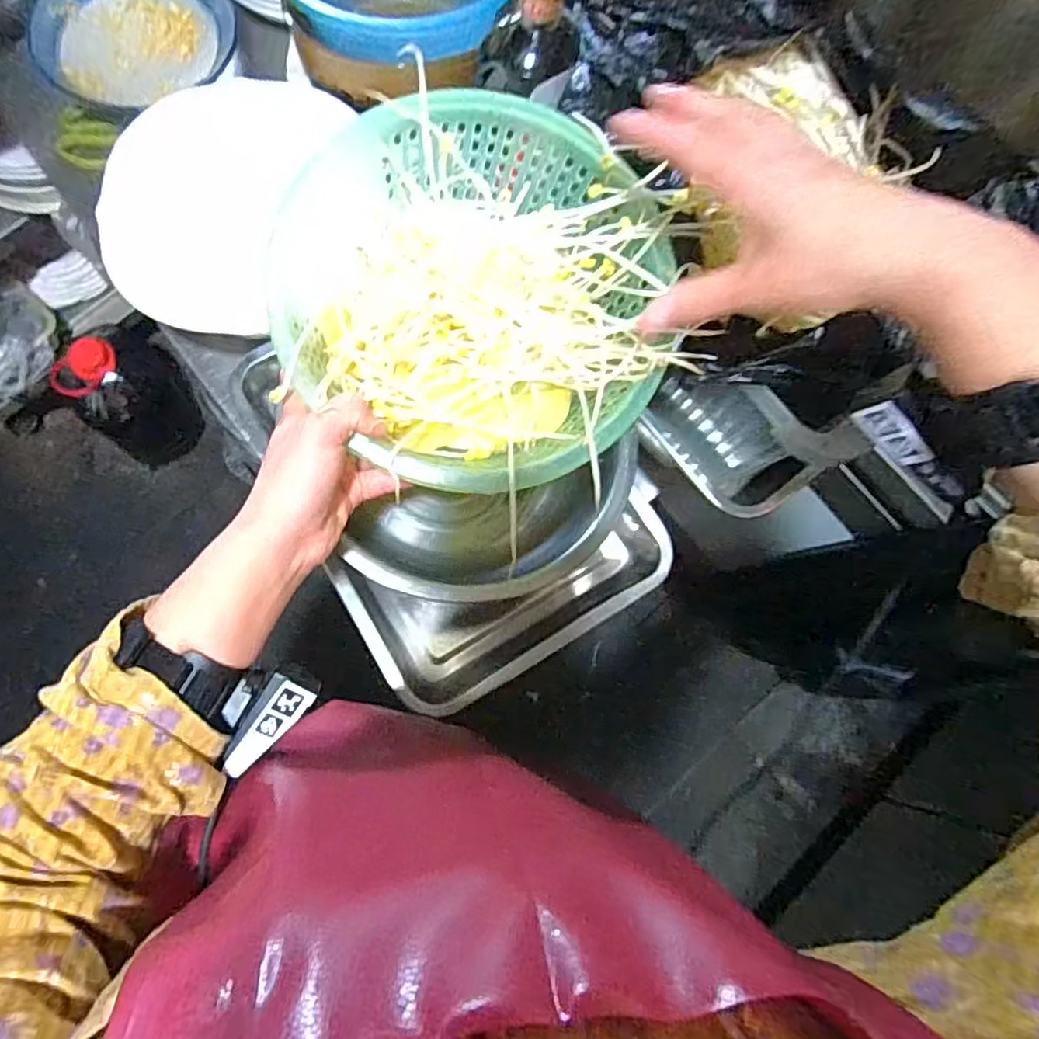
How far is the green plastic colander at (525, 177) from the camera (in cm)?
40.8
